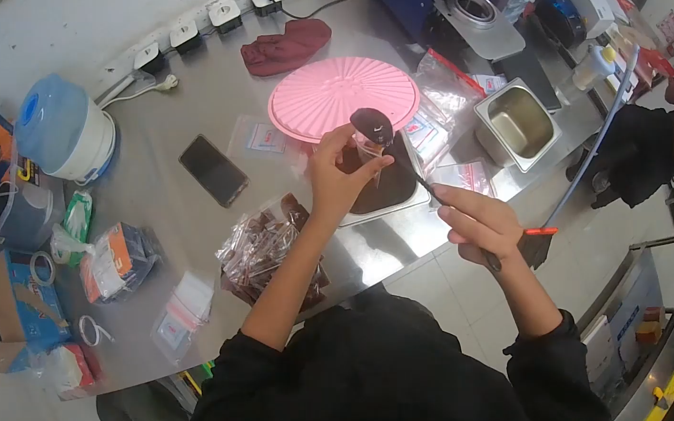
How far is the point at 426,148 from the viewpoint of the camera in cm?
52.6

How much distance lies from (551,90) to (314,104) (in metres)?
0.634

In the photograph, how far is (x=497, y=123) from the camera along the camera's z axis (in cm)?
57.1

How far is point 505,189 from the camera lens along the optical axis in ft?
1.863

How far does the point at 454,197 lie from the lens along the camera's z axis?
9.19 inches

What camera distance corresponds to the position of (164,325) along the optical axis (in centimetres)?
51.2

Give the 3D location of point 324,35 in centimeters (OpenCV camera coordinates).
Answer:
(-3.5, -41.5, 60.5)

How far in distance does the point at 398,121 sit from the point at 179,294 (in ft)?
1.749

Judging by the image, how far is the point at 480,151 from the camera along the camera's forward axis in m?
0.592

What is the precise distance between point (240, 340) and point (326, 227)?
0.182 meters

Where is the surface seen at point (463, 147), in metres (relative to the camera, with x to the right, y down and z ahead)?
(0.296, -0.147, 0.628)

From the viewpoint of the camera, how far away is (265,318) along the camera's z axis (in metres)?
0.333

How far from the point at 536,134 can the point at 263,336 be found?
0.668m

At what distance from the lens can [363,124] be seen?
0.887 ft

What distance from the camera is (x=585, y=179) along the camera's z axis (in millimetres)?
1402

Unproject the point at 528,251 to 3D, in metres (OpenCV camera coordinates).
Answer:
(0.970, 0.225, 1.254)
